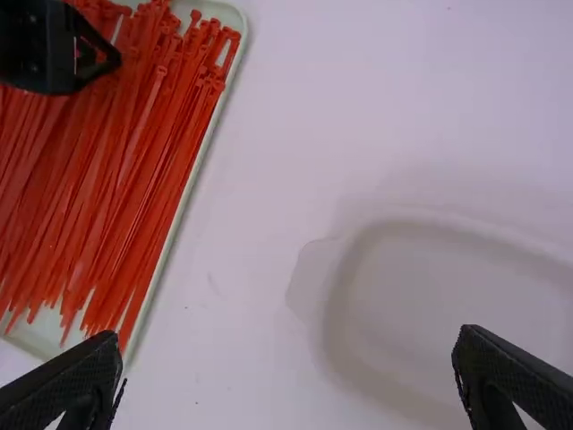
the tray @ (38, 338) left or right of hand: left
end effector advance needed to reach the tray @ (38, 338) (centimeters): 18.3
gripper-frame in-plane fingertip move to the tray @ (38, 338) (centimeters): 24.4 left, 17.9 down
